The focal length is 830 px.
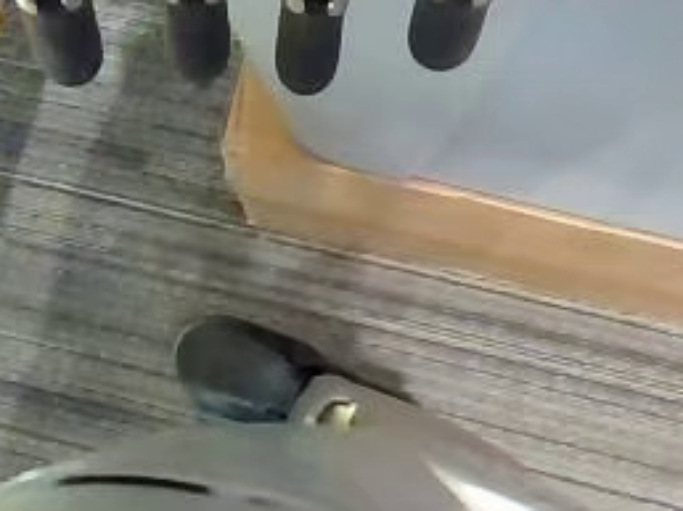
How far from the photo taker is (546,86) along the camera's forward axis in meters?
0.287

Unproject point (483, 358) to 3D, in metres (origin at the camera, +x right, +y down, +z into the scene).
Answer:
(0.097, 0.071, 0.605)

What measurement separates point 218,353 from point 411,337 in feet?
0.459

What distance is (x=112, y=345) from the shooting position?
564 mm

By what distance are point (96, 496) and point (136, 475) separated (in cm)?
2.1

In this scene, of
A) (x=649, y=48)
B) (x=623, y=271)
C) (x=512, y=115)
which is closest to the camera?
(x=649, y=48)

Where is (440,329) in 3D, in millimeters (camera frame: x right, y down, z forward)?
(68, 51, 602)

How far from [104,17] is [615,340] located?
43.0 cm

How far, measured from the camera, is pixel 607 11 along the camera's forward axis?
23.0 cm

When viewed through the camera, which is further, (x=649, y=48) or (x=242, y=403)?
(x=242, y=403)

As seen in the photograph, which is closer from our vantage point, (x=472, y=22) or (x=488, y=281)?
(x=472, y=22)

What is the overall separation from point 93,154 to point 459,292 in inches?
10.89

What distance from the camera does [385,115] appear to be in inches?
13.99

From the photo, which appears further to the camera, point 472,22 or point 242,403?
point 242,403

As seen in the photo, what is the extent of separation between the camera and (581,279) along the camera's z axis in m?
0.559

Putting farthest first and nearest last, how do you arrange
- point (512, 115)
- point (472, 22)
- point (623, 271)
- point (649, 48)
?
point (623, 271)
point (512, 115)
point (649, 48)
point (472, 22)

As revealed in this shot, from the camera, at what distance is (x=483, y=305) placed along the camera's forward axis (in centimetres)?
60.3

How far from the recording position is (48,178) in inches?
22.74

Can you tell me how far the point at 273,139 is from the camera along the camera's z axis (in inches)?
17.07

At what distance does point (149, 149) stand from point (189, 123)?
1.35 inches

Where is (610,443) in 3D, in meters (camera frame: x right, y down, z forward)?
(0.181, 0.128, 0.610)

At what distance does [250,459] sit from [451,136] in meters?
0.222

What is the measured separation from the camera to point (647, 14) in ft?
0.741
